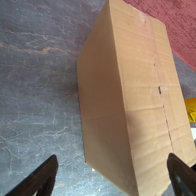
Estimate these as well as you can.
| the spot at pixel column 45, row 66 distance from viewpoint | 25 cm. |
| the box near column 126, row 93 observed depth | 12 cm. |
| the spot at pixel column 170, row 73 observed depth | 17 cm. |
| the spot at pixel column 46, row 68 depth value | 25 cm. |
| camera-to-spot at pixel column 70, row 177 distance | 23 cm. |
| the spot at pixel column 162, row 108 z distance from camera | 14 cm. |
